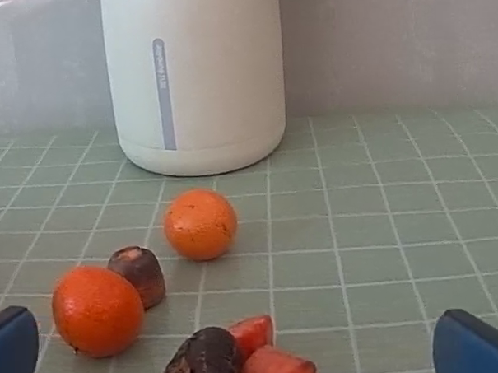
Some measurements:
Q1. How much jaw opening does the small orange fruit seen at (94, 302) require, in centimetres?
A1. around 4.3 cm

